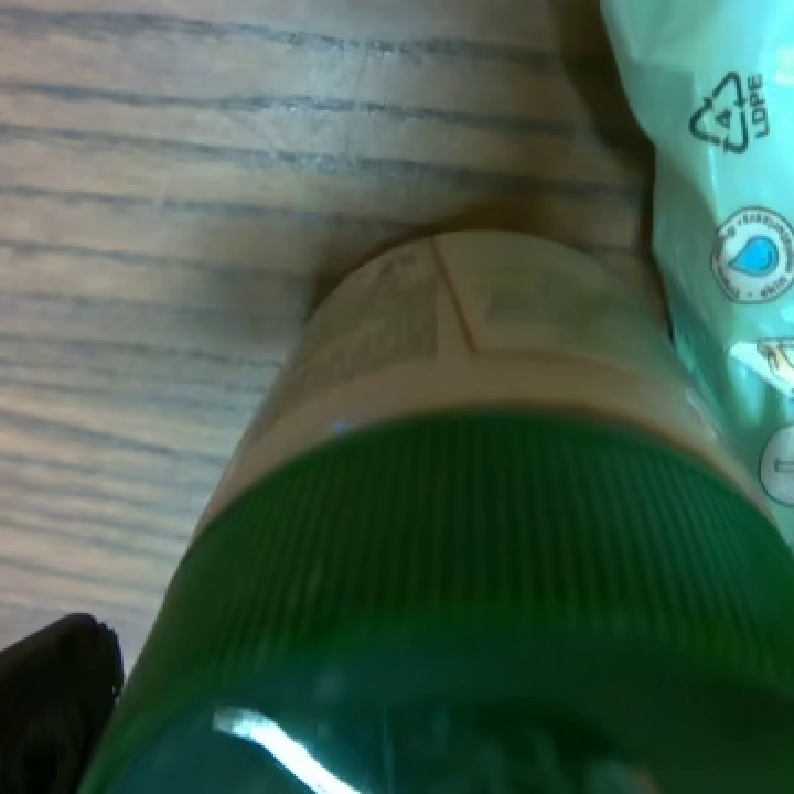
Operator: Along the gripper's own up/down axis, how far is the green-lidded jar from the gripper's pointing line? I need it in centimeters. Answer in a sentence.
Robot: Go 3.6 cm up.
